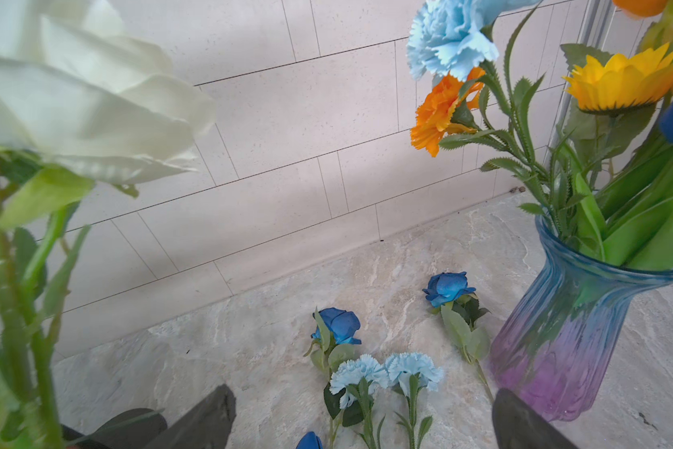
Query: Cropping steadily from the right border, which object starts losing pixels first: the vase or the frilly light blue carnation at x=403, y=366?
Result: the vase
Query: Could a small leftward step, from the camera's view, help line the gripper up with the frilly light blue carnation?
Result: no
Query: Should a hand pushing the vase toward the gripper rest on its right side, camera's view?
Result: yes
